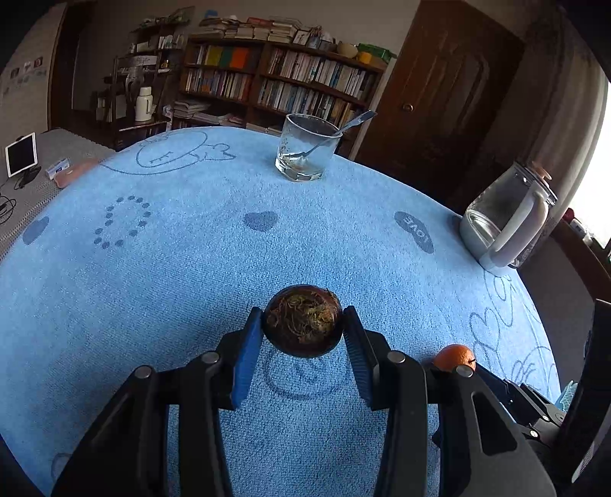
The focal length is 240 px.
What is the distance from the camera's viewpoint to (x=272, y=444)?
9.7cm

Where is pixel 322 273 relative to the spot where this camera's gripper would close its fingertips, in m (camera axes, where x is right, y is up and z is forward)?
(0.017, 0.017, 0.063)

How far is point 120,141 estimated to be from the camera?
112.5cm

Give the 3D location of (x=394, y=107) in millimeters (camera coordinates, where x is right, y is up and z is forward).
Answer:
(659, 1041, 1365)

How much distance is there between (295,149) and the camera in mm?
277

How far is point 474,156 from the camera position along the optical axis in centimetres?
119.3

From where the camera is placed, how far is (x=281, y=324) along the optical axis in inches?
4.29

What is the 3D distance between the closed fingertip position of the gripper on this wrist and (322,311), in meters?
0.022

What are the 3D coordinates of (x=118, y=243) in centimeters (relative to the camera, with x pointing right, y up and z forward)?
(-14.5, 0.7, 14.3)

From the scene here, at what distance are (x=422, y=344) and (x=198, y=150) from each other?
34.4cm

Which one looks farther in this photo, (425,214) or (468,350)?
(425,214)

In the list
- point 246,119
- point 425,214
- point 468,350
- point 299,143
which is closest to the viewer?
point 468,350

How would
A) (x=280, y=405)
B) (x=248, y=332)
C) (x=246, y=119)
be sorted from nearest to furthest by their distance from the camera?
(x=248, y=332) < (x=280, y=405) < (x=246, y=119)

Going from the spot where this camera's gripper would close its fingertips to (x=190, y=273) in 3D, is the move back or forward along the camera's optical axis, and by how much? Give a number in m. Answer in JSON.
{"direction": "forward", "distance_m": 0.023}

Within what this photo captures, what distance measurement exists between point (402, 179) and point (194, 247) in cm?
181.1

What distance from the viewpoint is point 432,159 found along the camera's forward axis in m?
1.473

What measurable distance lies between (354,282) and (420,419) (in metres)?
0.155

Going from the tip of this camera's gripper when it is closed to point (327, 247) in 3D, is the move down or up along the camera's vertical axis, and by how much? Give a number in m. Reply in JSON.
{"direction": "up", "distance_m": 0.039}

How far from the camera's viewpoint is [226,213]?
20.8 centimetres

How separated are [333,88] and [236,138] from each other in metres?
1.360

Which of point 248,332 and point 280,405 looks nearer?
point 248,332

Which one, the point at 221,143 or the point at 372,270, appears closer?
the point at 372,270

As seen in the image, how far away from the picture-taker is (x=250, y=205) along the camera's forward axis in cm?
22.7

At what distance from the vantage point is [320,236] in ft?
0.740

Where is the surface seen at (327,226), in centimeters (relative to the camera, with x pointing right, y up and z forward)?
(2.6, 2.6, 24.1)

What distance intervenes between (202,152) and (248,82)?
165.0cm

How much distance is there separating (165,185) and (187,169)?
0.137 feet
